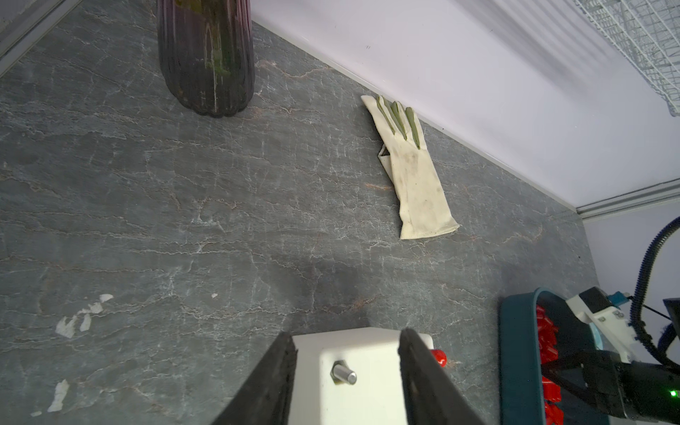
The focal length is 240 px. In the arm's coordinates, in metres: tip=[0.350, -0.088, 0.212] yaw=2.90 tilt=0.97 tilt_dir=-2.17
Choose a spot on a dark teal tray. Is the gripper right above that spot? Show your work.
Dark teal tray: pixel (522, 411)
Where the gripper would land: (261, 330)
Gap right in the picture ≈ 0.350 m
Gap up in the picture ≈ -0.098 m
Picture right, in the arm's axes = (cos(yaw), sin(yaw)) = (cos(2.90), sin(2.90)) = (-0.971, 0.239)
Picture up, in the arm's axes = (-sin(yaw), cos(yaw)) = (-0.239, -0.971)
Move = gap right * picture right + gap up * picture up = 0.350 * (-0.971, 0.239) + (-0.098) * (-0.239, -0.971) = (-0.316, 0.179) m
New position = tip + move = (0.350, -0.088) + (-0.316, 0.179) = (0.034, 0.091) m
Length of the move = sqrt((-0.316)^2 + 0.179^2) = 0.363 m
Lined up (within 0.02 m)? 0.363 >= 0.02, so no
